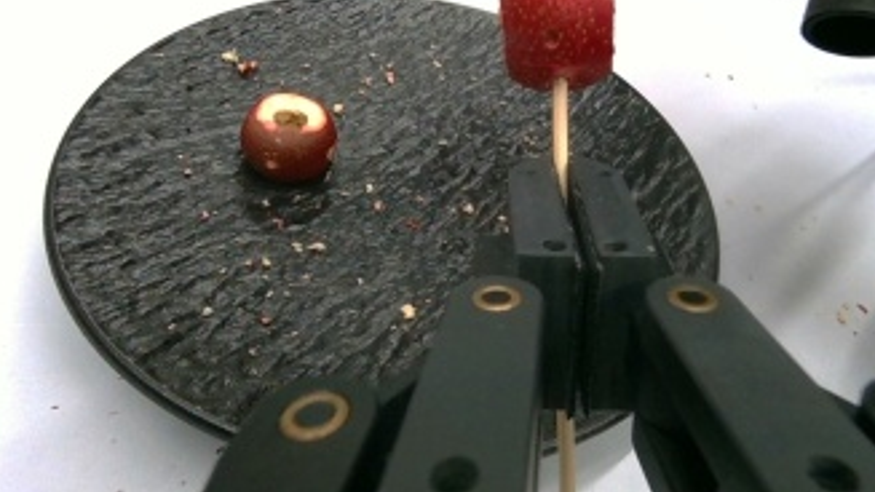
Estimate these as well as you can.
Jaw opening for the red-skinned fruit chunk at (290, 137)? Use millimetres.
29 mm

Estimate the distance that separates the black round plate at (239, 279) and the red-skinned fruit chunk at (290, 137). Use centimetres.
4.7 cm

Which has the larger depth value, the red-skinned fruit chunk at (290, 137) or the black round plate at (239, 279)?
The red-skinned fruit chunk

